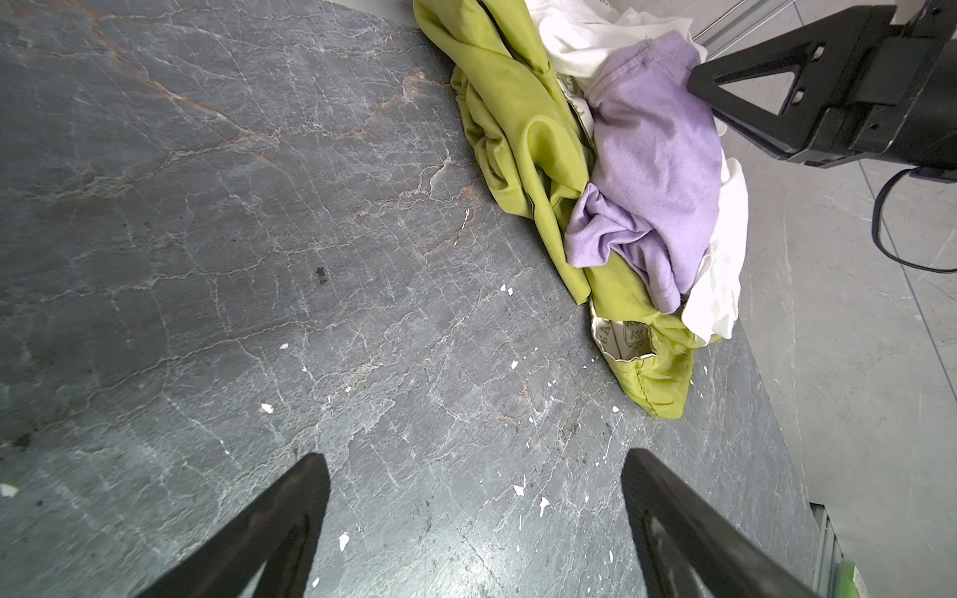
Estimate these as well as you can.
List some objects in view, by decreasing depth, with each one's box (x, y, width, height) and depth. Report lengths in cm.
- white cloth: [681, 158, 67, 188], 31.8 cm
- white cloth: [526, 0, 167, 91], 26.5 cm
- purple cloth: [565, 32, 157, 281], 25.3 cm
- olive green jacket: [413, 0, 282, 419], 24.4 cm

